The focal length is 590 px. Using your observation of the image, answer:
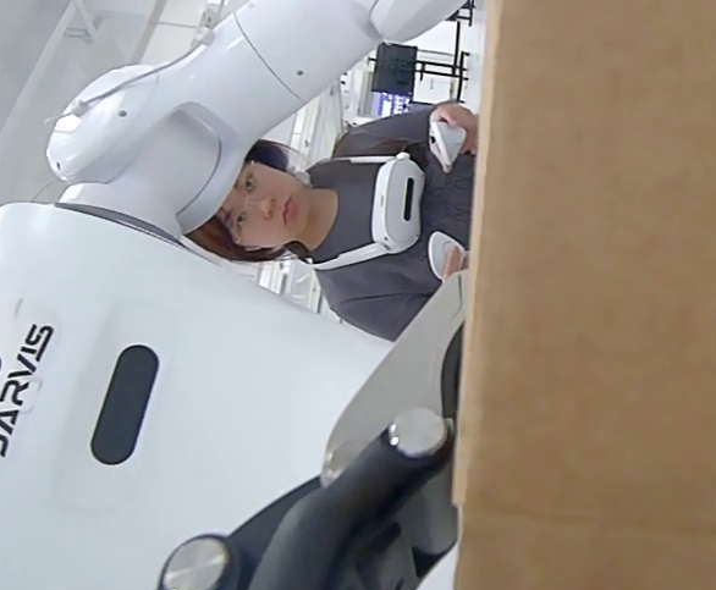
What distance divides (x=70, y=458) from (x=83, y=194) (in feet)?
0.744

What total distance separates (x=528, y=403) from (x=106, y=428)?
1.187 feet

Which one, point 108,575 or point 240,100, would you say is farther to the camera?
point 240,100

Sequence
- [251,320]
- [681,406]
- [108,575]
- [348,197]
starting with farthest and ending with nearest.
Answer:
[348,197], [251,320], [108,575], [681,406]

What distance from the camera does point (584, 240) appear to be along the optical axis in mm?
57

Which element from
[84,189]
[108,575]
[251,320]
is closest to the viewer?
[108,575]

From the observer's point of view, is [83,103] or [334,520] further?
[83,103]

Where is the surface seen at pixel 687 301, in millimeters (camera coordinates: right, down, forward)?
(32, 1, 52)

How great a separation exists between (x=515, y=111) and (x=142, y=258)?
1.311ft

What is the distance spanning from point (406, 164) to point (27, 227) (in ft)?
2.137

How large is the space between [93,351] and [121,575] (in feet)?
0.423

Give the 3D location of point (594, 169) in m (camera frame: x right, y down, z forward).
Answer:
(0.025, -0.014, 0.059)

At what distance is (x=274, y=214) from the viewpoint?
99.8 cm

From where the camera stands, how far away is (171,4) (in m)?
6.205

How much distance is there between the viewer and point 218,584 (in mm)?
75

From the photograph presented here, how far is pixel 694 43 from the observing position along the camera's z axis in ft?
0.194

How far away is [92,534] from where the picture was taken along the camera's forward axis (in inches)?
14.19

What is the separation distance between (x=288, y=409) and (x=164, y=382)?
0.254 feet

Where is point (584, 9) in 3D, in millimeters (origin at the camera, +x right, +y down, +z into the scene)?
(26, -35, 64)

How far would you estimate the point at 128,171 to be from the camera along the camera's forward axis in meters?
0.519

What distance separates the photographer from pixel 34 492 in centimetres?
34.9

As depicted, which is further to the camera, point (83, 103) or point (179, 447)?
point (83, 103)

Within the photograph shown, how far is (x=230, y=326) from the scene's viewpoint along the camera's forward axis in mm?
426
